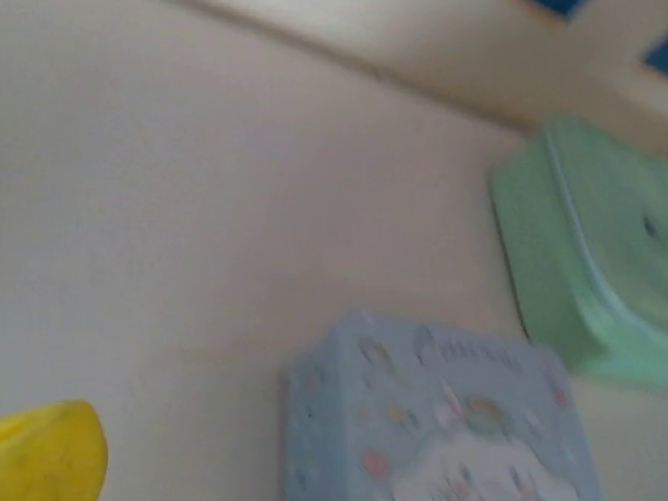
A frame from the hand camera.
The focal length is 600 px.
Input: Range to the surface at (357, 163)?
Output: 51 cm
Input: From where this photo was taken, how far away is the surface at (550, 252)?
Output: 48 cm
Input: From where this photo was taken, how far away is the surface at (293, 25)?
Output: 55 cm
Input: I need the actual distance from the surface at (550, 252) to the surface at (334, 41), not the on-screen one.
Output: 29 cm
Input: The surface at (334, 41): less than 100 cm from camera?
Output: yes
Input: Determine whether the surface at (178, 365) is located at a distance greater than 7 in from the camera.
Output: yes
